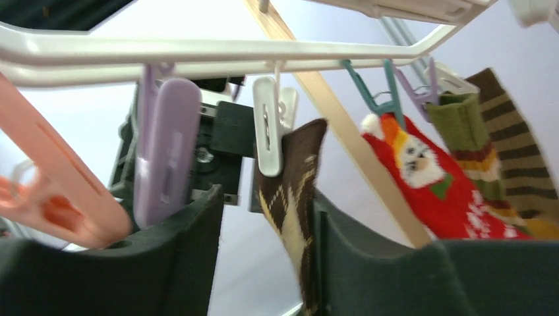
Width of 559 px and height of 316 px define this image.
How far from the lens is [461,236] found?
0.675 feet

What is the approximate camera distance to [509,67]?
50.5 cm

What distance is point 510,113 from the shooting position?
0.810 ft

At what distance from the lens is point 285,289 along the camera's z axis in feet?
2.292

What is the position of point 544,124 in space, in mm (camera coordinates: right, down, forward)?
(483, -57, 508)

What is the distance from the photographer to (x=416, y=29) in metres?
0.663

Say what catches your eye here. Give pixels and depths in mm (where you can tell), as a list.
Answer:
- hanging argyle sock (293,197)
- red sock (435,184): 207 mm
- olive-striped sock (487,143)

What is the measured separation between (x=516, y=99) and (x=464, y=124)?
1.360 feet

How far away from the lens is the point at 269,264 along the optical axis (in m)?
0.700

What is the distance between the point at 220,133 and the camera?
25.7cm

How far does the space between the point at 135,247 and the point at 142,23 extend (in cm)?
76.3

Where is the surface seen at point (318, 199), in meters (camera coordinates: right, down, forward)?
(0.018, 0.018, 0.121)

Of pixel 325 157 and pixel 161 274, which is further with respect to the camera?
pixel 325 157

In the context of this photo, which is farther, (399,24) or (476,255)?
(399,24)

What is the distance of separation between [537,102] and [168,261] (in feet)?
2.162

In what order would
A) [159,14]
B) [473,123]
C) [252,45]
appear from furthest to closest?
[159,14], [473,123], [252,45]

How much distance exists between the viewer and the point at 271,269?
0.699 m

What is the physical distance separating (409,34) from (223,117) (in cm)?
62.2
